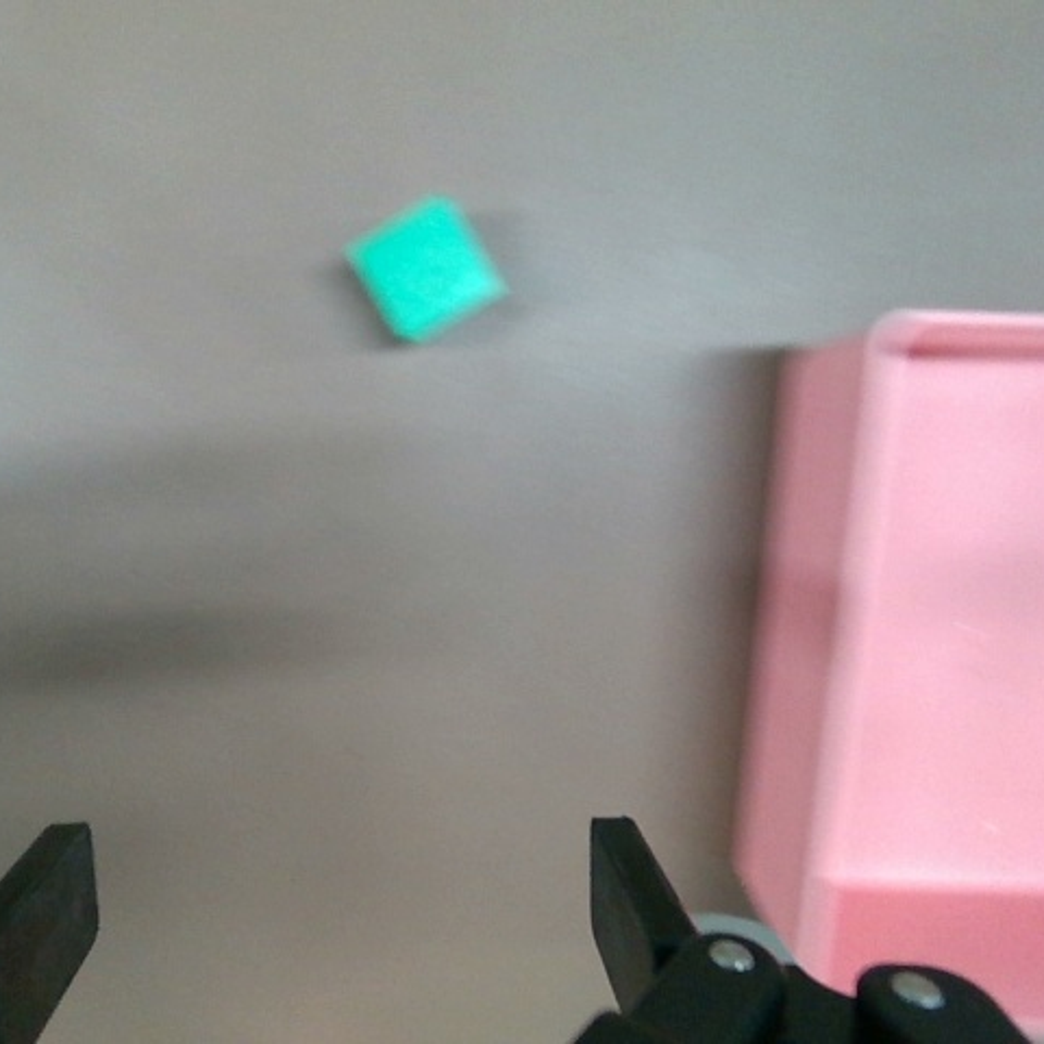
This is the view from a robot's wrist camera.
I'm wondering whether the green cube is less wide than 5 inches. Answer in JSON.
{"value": true}

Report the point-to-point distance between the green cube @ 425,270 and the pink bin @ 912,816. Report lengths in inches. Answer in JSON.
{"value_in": 16.1}

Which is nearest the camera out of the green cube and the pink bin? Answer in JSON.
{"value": "green cube"}

